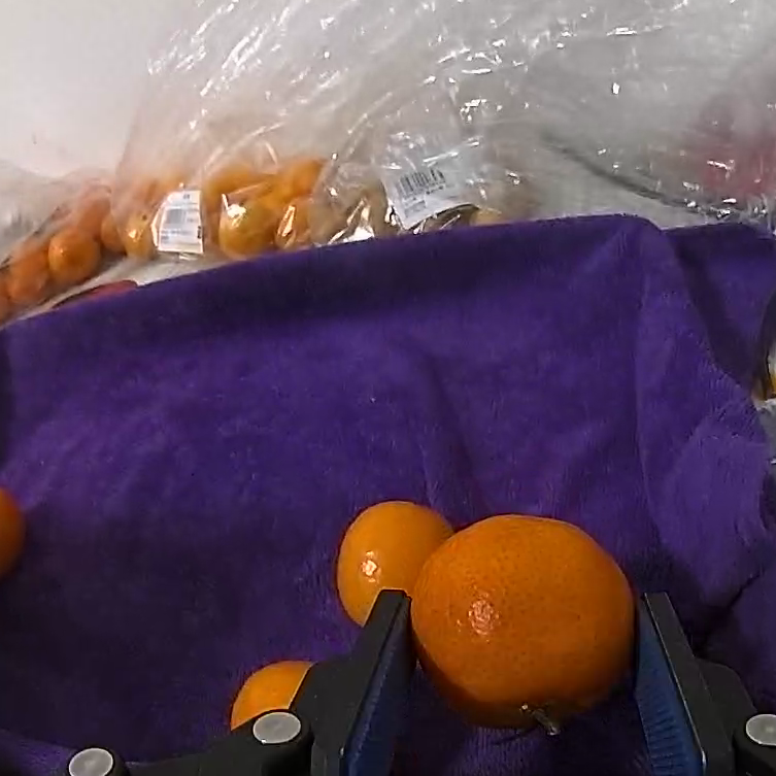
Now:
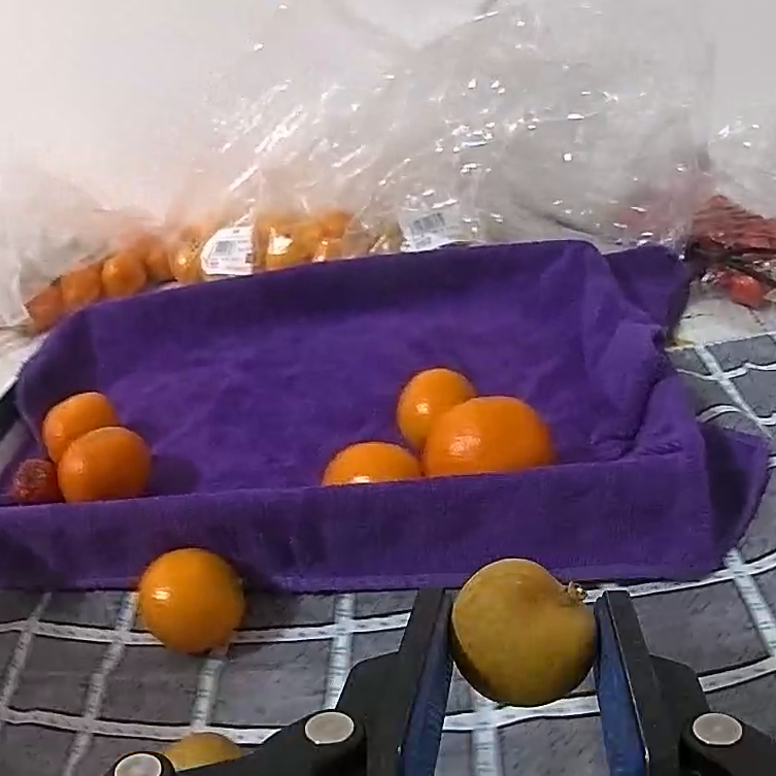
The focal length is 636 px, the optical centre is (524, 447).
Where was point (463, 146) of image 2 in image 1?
[463, 75]
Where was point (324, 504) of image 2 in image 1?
out of view
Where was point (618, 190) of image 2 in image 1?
[690, 136]
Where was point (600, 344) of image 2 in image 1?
[664, 430]
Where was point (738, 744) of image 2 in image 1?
on the gripper
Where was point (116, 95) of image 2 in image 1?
[57, 39]
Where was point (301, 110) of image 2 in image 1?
[257, 35]
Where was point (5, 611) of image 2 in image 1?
out of view
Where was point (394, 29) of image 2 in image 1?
out of view
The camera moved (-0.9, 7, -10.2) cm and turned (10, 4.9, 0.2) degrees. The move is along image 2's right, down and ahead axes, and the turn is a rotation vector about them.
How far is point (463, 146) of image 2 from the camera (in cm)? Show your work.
Same point in image 1: (463, 75)
Lens distortion: too large to triangulate
Depth by eye ≈ 35.9 cm
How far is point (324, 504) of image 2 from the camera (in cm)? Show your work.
Same point in image 1: out of view, so can't triangulate
Depth by eye ≈ 18.1 cm
